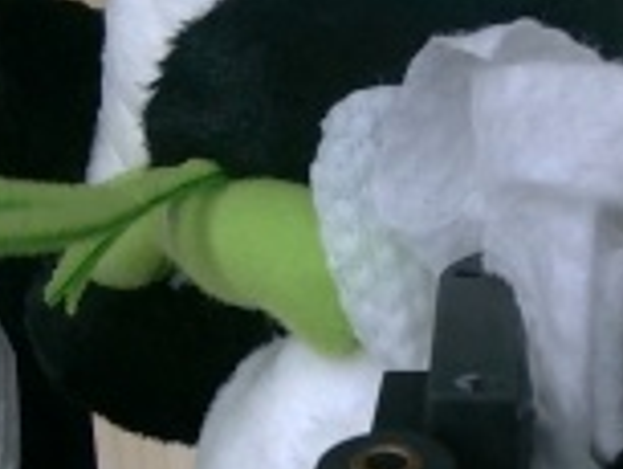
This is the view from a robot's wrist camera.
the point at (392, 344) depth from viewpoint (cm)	11.3
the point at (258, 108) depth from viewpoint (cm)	16.5
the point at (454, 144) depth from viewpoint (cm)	10.8
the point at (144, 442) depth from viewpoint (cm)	24.1
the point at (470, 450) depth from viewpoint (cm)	7.4
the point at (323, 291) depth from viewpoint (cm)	12.5
